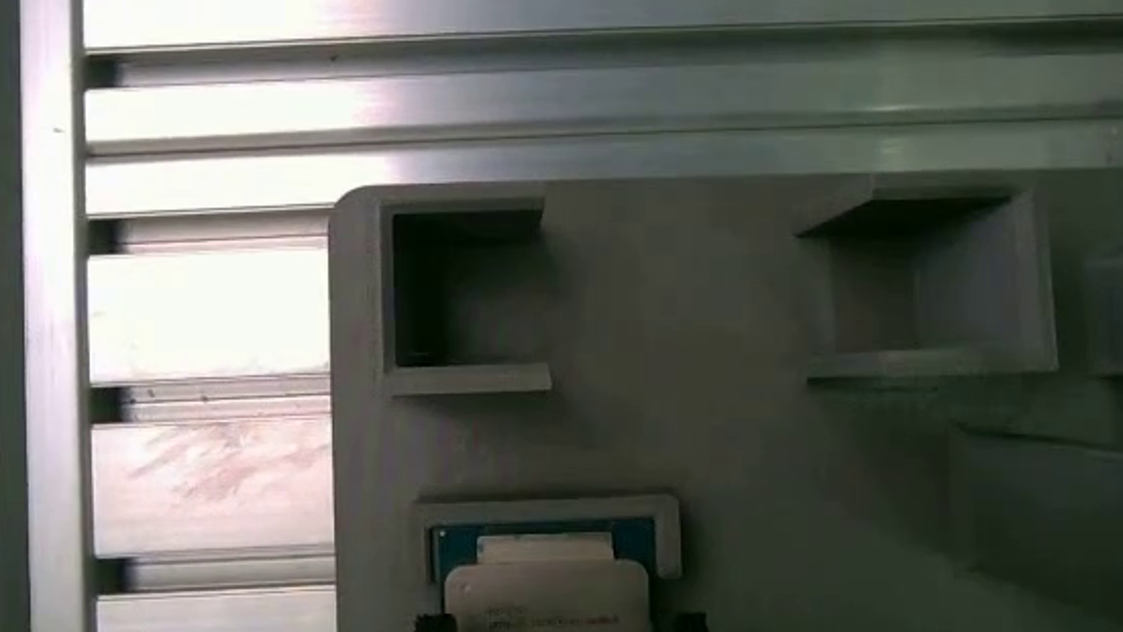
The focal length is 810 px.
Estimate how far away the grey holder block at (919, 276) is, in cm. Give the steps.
Physical size ≈ 4.8 cm
Opposite edges: (816, 281), (1048, 272)
Size in the image = sqrt((1048 - 816)^2 + (281 - 272)^2) = 232 px
Distance from the camera = focal length * physical size / size in the image = 810 * 4.8 / 232 = 16.8 cm
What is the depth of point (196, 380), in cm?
19.0
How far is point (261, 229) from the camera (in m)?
0.193
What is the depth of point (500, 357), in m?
0.185
